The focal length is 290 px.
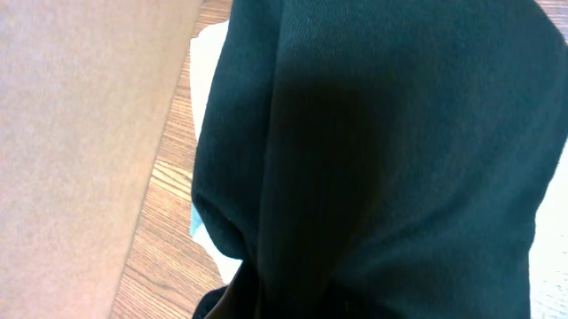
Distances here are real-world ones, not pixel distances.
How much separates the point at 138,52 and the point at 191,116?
0.099 metres

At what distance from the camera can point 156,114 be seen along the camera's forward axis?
39.8cm

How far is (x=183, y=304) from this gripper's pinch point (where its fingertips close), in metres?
0.367

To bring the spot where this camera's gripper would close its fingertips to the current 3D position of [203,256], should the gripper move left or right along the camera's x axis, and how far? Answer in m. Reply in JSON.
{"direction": "left", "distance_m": 0.108}

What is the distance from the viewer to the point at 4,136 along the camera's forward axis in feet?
0.855

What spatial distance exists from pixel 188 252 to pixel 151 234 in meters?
0.071

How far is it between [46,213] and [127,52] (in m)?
0.203

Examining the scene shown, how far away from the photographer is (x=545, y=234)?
242mm

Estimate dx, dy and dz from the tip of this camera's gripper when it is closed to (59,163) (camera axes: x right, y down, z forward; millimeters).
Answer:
(-244, -30, 214)

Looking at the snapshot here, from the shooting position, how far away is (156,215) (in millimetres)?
416

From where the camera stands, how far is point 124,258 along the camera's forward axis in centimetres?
43.5

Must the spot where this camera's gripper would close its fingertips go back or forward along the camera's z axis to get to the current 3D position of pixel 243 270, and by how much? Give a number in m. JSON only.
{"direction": "back", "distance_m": 0.021}

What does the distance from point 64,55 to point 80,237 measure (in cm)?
21.9

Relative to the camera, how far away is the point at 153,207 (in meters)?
0.420

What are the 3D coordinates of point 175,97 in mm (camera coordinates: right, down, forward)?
(-158, -90, 412)

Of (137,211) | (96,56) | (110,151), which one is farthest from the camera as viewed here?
(137,211)

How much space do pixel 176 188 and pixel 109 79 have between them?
160 millimetres

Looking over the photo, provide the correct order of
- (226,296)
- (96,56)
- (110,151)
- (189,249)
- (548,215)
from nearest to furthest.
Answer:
1. (226,296)
2. (548,215)
3. (96,56)
4. (110,151)
5. (189,249)

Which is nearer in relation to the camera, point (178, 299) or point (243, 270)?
point (243, 270)

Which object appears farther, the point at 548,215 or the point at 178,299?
the point at 178,299

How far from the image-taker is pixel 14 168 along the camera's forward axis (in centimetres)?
27.6

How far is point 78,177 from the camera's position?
13.07 inches

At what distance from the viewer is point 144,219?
0.425 m

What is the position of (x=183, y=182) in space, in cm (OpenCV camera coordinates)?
(-14.2, 3.1, 40.0)

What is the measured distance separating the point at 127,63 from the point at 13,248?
232mm

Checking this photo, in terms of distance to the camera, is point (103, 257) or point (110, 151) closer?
point (110, 151)

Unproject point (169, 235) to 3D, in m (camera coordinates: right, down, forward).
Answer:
(-0.165, 0.106, 0.406)
